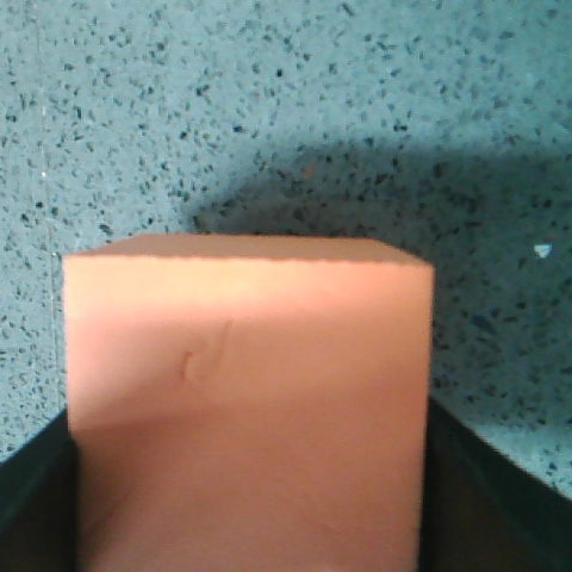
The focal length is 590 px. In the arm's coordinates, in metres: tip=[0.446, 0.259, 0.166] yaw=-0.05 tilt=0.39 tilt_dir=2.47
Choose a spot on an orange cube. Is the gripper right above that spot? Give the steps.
Orange cube: at (247, 404)
Where the gripper would land: (260, 433)
Gap right in the picture: about 0.004 m
Gap up in the picture: about 0.013 m
Picture right, in the arm's axes = (cos(yaw), sin(yaw)) = (cos(-0.05), sin(-0.05)) = (0.999, -0.050)
Picture up, in the arm's axes = (-sin(yaw), cos(yaw)) = (0.050, 0.999)
Move = gap right * picture right + gap up * picture up = 0.004 * (0.999, -0.050) + 0.013 * (0.050, 0.999) = (0.005, 0.013) m
Target = tip + move = (0.446, 0.259) + (0.005, 0.013) = (0.451, 0.272) m
Distance to move = sqrt(0.005^2 + 0.013^2) = 0.014 m
Lined up (within 0.02 m)? 0.014 < 0.02, so yes
